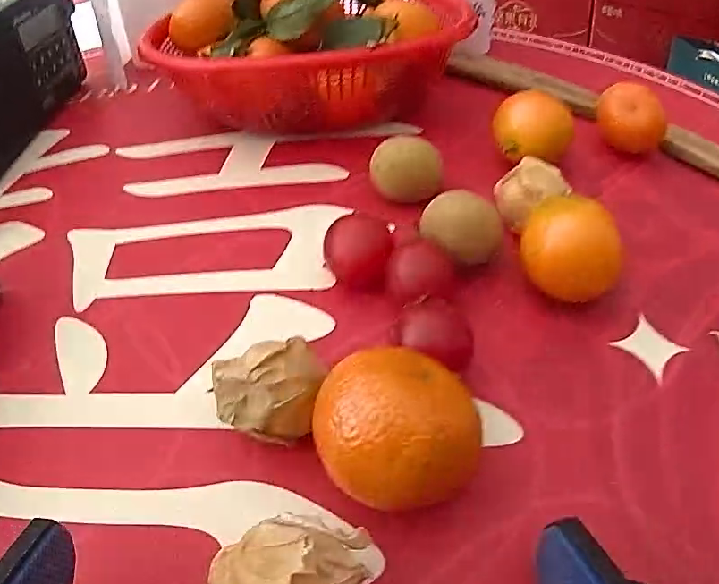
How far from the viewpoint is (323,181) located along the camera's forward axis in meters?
0.221

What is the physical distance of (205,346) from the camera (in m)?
0.159

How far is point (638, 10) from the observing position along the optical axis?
1.068 m

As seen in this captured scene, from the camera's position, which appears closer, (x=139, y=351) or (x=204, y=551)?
(x=204, y=551)

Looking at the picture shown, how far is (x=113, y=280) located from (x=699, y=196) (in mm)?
251

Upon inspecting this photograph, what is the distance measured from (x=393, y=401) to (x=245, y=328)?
0.236 ft

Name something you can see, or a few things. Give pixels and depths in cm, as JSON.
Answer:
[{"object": "cherry tomatoes", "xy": [434, 334], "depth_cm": 13.7}, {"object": "red basket", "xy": [308, 71], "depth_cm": 19.7}, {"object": "big orange", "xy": [398, 428], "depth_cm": 10.2}]

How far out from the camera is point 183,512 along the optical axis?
0.120m

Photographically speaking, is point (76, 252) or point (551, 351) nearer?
point (551, 351)

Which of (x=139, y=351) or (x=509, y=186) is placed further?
(x=509, y=186)

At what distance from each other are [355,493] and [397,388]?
2.3 cm

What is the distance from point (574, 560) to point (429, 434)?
0.038 m

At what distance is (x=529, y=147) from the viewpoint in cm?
21.0

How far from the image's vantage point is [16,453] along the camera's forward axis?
132 mm

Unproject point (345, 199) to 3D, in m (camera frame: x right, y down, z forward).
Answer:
(-0.005, -0.036, 0.210)

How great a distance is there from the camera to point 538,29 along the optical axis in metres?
1.155

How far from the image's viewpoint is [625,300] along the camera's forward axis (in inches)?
6.65

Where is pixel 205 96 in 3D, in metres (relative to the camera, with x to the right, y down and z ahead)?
(-0.066, -0.089, 0.228)
